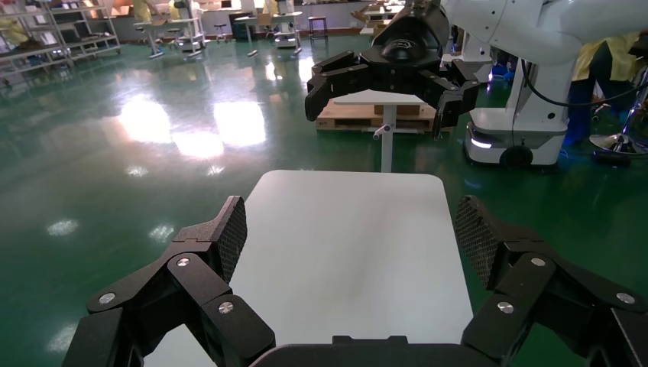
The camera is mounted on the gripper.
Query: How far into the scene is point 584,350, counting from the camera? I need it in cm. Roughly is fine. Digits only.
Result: 10
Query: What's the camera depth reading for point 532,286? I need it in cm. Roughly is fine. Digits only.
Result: 9
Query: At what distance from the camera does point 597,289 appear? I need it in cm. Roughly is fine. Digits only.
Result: 9
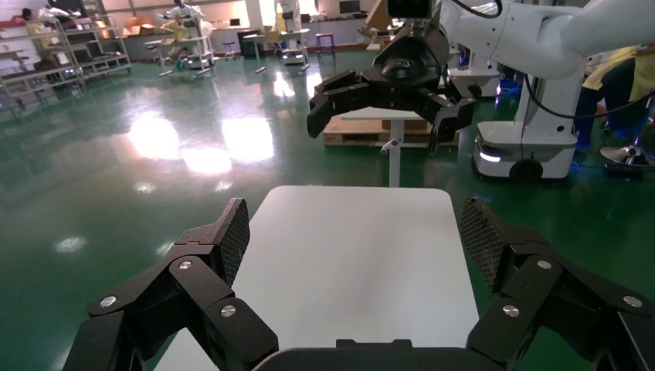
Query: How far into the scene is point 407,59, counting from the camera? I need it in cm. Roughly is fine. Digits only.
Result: 35
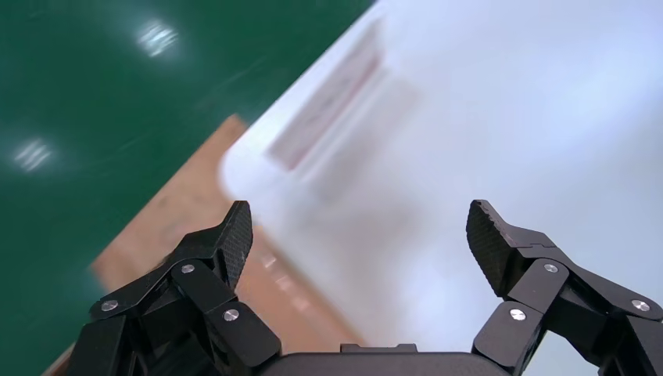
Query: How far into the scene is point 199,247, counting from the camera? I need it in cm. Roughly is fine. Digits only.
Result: 12
